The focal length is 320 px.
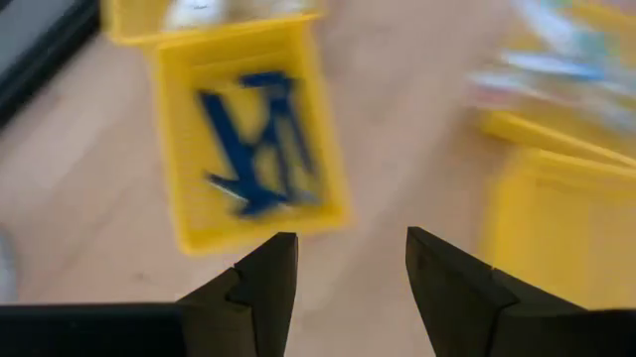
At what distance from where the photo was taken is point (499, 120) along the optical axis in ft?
0.772

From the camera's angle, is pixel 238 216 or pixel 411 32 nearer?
pixel 238 216

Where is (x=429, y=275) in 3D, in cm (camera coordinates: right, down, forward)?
(2.9, 2.5, 8.6)

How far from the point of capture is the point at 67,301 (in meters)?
0.247

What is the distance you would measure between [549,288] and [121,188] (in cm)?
35.5

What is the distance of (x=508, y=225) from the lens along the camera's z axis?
0.765 ft

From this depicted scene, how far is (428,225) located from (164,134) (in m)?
0.210

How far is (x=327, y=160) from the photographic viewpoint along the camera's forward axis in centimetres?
21.8

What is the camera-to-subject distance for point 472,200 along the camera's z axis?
265 millimetres

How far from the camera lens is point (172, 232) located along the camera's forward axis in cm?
25.7

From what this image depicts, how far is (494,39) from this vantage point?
11.17 inches

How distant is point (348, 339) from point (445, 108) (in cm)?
20.6

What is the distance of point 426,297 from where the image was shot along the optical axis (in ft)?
0.289

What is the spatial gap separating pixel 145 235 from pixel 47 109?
139 mm

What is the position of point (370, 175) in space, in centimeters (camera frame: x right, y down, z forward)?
(4.0, -0.5, 26.4)

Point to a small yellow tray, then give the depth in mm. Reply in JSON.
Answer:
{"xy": [252, 149], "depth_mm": 255}

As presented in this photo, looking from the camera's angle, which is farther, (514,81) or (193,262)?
(193,262)
